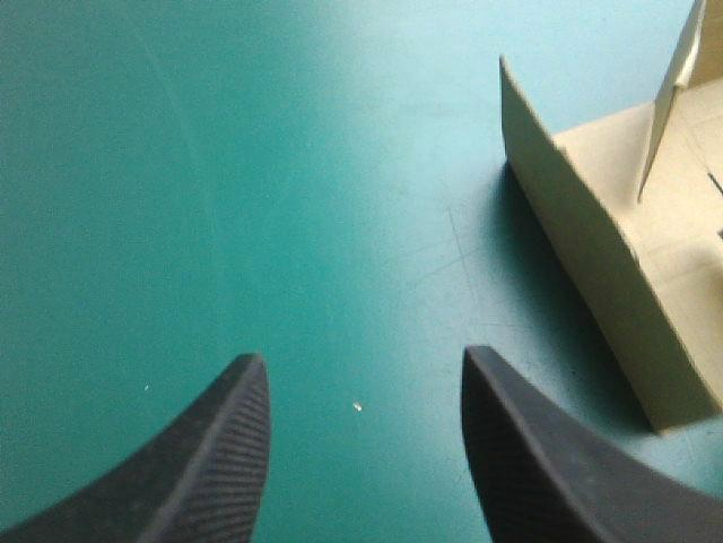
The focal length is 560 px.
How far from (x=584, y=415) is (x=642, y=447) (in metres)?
0.030

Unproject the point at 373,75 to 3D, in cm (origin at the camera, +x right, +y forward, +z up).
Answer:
(1.2, 41.8, 12.6)

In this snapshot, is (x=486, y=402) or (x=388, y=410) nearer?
(x=486, y=402)

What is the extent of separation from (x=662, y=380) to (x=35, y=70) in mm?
502

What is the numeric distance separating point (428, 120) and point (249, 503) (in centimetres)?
32.8

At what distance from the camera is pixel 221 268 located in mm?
367

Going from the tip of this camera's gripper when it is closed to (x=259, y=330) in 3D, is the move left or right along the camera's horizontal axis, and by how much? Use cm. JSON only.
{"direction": "left", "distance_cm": 6.2}

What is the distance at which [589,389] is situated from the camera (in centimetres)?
30.6

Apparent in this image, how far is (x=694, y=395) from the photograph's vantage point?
23.5cm

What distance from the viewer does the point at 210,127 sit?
0.418 m

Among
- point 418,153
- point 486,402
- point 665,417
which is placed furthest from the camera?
point 418,153

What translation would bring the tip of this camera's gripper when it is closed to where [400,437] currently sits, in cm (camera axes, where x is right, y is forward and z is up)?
(2.2, 18.8, -7.5)

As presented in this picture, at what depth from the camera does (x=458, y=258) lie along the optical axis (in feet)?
1.140

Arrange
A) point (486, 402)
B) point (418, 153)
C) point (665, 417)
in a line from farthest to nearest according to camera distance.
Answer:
point (418, 153) → point (665, 417) → point (486, 402)

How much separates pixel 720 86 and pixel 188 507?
42.0 cm

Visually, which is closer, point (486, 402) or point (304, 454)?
point (486, 402)

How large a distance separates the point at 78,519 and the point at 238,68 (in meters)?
0.415

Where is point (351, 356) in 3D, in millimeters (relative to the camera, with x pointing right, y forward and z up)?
(-3, 331, -67)

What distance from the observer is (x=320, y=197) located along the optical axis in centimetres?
38.0

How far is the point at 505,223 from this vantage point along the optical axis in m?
0.353

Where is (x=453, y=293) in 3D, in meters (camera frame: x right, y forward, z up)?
(0.058, 0.338, -0.030)

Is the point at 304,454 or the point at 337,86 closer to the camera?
the point at 304,454

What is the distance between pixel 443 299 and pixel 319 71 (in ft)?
0.668

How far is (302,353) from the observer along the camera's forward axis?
1.101 ft

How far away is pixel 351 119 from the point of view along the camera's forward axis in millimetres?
403

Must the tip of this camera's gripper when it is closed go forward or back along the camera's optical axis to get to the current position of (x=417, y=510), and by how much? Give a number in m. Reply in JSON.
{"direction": "forward", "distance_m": 0.172}

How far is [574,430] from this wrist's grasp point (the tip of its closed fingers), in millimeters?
48
